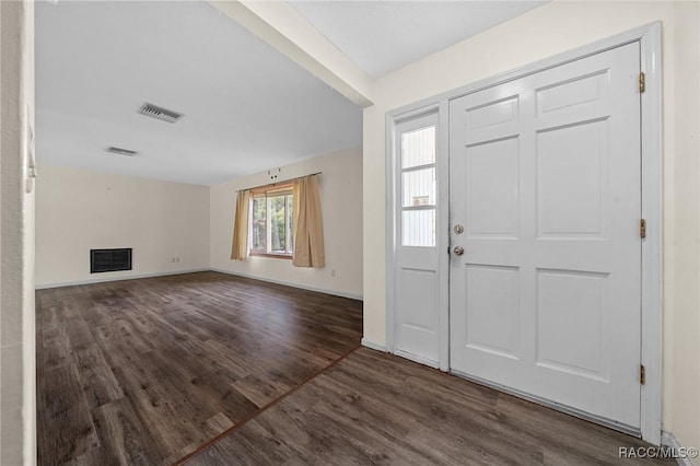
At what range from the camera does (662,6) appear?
1364mm

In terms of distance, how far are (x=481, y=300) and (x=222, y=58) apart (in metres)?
2.70

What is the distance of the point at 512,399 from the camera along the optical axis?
1.68 meters

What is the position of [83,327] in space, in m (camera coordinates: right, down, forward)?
(-2.96, 1.05, 2.94)

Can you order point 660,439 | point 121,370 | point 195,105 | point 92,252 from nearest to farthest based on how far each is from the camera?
point 660,439 < point 121,370 < point 195,105 < point 92,252

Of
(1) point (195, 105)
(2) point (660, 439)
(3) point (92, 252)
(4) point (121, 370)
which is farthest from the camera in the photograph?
(3) point (92, 252)

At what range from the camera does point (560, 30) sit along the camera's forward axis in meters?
1.61

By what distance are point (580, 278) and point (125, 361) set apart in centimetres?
337

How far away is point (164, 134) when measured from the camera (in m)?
3.59

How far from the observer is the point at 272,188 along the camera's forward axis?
18.4ft

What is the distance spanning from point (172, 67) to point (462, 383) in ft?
11.0

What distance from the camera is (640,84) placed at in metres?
1.40

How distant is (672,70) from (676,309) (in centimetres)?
119

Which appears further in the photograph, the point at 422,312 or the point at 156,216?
the point at 156,216

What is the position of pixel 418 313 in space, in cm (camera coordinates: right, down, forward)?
(56, 66, 218)

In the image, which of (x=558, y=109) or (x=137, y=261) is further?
(x=137, y=261)

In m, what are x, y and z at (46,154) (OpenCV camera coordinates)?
(-5.06, -1.30, 4.40)

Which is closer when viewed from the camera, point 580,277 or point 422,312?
point 580,277

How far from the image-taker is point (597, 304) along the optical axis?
1509 millimetres

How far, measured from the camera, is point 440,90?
205 cm

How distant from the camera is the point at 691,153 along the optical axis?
1.21 meters

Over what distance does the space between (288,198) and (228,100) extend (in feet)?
9.64

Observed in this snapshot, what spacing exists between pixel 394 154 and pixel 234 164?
3999 millimetres
